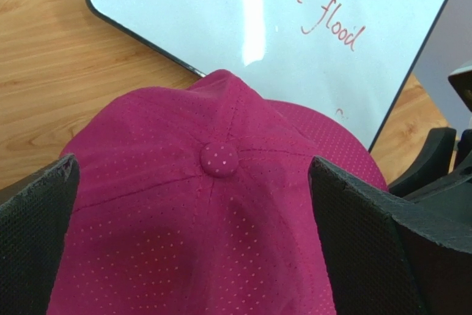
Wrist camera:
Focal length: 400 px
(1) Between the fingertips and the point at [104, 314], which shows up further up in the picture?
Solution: the fingertips
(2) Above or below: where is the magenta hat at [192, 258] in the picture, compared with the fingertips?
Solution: below
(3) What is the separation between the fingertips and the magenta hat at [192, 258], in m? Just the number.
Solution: 0.040
